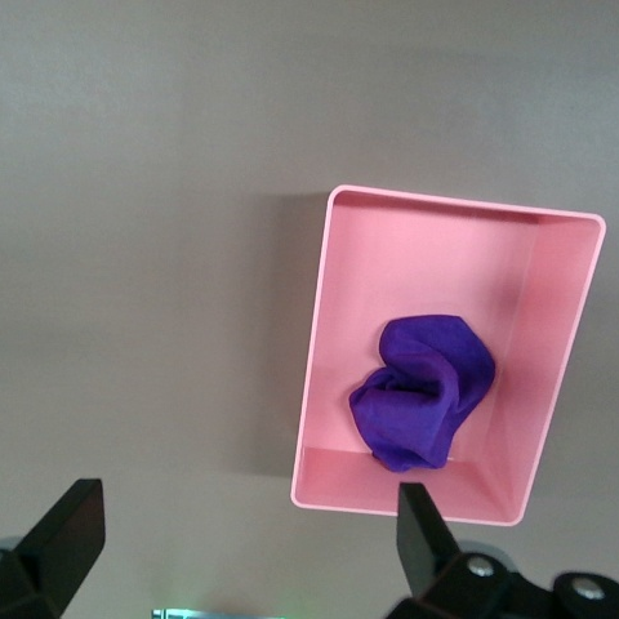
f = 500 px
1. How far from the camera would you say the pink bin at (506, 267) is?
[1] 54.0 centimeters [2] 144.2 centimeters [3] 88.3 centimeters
1
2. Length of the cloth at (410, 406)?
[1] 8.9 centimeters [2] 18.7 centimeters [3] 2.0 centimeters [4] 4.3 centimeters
2
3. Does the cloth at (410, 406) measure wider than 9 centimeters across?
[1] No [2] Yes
2
